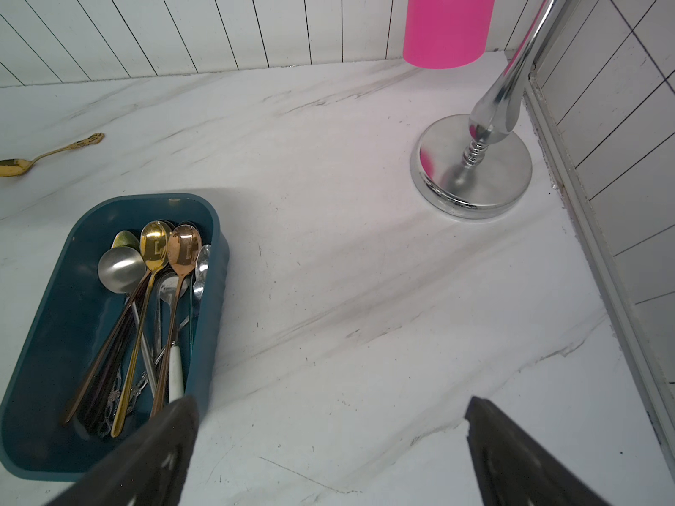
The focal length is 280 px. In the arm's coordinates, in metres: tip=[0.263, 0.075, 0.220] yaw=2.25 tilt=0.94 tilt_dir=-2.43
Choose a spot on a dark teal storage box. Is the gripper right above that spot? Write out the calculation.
Dark teal storage box: at (42, 448)
Spot straight below the gripper: (341, 412)
Offset right in the picture ≈ -0.262 m
Offset up in the picture ≈ -0.029 m
Picture right, in the arm's axes = (cos(yaw), sin(yaw)) = (cos(2.25), sin(2.25)) = (-0.628, 0.778)
Picture up, in the arm's axes = (-sin(yaw), cos(yaw)) = (-0.778, -0.628)
Move = offset right × picture right + offset up × picture up = -0.262 × (-0.628, 0.778) + (-0.029) × (-0.778, -0.628) = (0.187, -0.186) m
Goal = tip + move = (0.263, 0.075) + (0.187, -0.186) = (0.450, -0.111) m
Length of the move = √(0.187² + (-0.186)²) = 0.264 m
Lined up (within 0.02 m)? 0.264 ≥ 0.02, so no
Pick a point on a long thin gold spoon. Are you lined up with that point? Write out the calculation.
Long thin gold spoon: at (154, 239)
Spot straight below the gripper: (341, 412)
Offset right in the picture ≈ -0.215 m
Offset up in the picture ≈ 0.166 m
Picture right, in the arm's axes = (cos(yaw), sin(yaw)) = (cos(2.25), sin(2.25)) = (-0.628, 0.778)
Picture up, in the arm's axes = (-sin(yaw), cos(yaw)) = (-0.778, -0.628)
Move = offset right × picture right + offset up × picture up = -0.215 × (-0.628, 0.778) + 0.166 × (-0.778, -0.628) = (0.006, -0.272) m
Goal = tip + move = (0.263, 0.075) + (0.006, -0.272) = (0.269, -0.197) m
Length of the move = √(0.006² + (-0.272)²) = 0.272 m
Lined up (within 0.02 m)? 0.272 ≥ 0.02, so no
